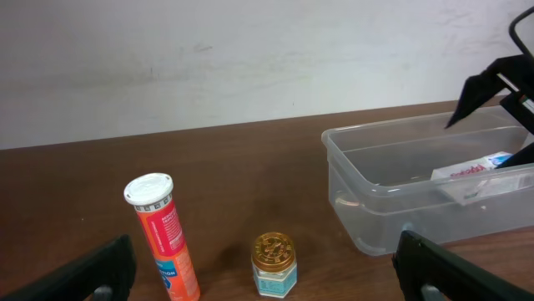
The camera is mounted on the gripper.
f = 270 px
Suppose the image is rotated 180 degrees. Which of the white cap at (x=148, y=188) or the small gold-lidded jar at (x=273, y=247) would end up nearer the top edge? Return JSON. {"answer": "the small gold-lidded jar"}
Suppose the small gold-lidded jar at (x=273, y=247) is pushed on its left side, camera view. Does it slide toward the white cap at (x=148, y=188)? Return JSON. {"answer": "no"}
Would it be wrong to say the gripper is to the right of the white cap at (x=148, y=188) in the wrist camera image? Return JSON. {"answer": "no"}
